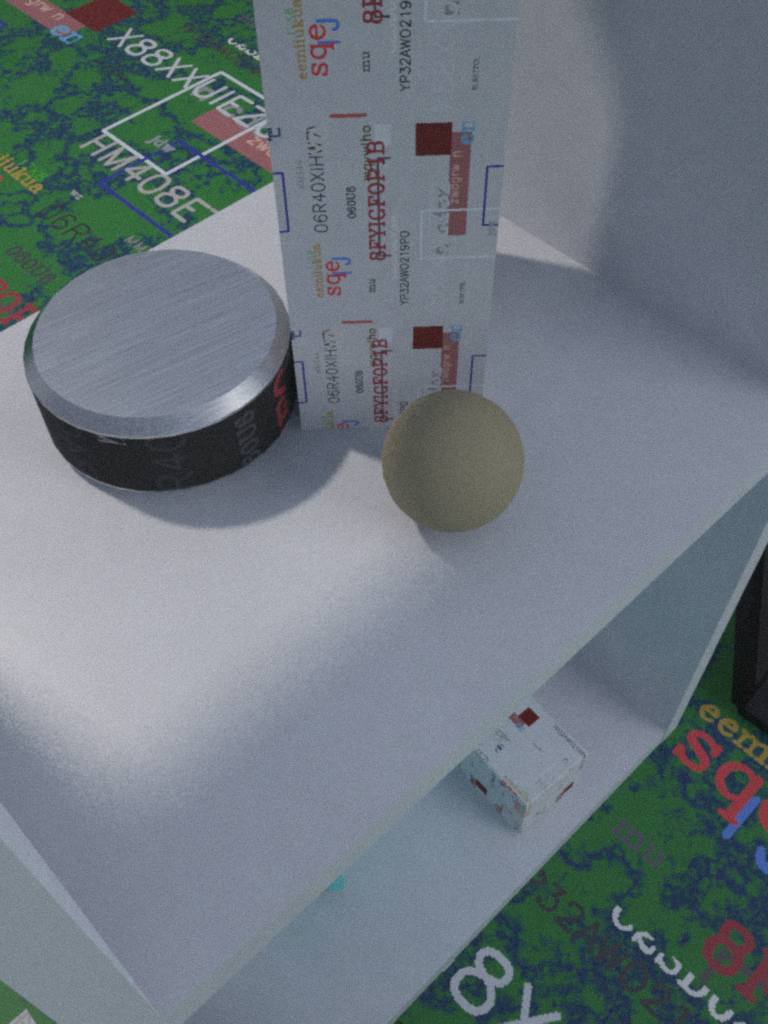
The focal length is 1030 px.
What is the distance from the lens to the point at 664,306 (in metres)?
0.38

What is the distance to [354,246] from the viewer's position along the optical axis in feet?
0.94

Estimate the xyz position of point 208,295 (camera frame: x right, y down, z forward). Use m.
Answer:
(-0.057, -0.071, 0.335)

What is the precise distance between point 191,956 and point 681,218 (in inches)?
10.69

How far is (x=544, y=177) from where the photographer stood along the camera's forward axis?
0.38 meters

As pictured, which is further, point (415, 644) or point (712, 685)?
point (712, 685)

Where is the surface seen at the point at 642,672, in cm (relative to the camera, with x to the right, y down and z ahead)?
(13.5, 8.4, 53.5)

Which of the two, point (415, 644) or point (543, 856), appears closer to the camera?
point (415, 644)

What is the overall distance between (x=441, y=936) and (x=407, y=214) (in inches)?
14.02

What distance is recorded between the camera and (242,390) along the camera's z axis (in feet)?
1.02

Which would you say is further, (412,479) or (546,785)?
(546,785)

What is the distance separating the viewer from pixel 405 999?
475 mm

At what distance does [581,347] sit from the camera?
368 millimetres

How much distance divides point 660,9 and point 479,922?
0.40 meters

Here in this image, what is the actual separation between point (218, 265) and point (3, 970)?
0.782ft

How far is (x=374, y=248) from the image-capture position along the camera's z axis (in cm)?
28.6

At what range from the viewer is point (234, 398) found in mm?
310
